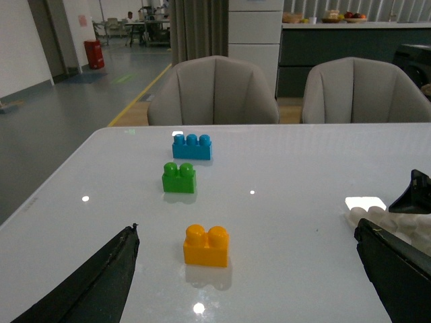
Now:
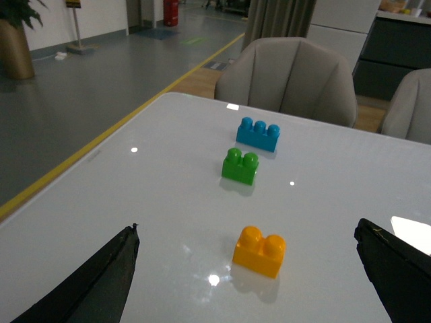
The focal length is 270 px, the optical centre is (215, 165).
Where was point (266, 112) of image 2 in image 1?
[198, 126]
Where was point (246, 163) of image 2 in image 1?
[182, 173]
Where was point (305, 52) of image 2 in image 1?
[222, 68]
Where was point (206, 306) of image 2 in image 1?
[166, 310]
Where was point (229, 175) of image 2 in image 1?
[171, 189]
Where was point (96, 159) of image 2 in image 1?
[34, 206]
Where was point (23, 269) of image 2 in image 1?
out of view
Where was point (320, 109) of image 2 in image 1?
[247, 114]
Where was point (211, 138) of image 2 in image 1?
[150, 161]
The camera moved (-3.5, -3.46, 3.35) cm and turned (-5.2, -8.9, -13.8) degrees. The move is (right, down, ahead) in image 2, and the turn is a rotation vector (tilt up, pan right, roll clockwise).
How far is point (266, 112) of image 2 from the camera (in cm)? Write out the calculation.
Match in image 1: (198, 126)
Lens distortion: small
Corrected for the turn = (198, 126) rotated by (5.2, 8.9, 13.8) degrees = (253, 103)
Disparity in x = 253 - 266 = -13 px
Pixels from centre = 253 - 215 = 38 px
Depth = (focal length · move right - pixels from centre · move ahead) / disparity = (270 · (-3.5) - 38 · 3.35) / (-13) = (-945 - 127.3) / (-13) = -1072.3 / (-13) = 82.5 cm
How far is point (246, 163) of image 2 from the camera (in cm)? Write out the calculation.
Match in image 1: (182, 173)
Lens distortion: small
Corrected for the turn = (182, 173) rotated by (5.2, 8.9, 13.8) degrees = (226, 146)
Disparity in x = 226 - 246 = -20 px
Pixels from centre = 226 - 215 = 11 px
Depth = (focal length · move right - pixels from centre · move ahead) / disparity = (270 · (-3.5) - 11 · 3.35) / (-20) = (-945 - 36.85) / (-20) = -981.85 / (-20) = 49.1 cm
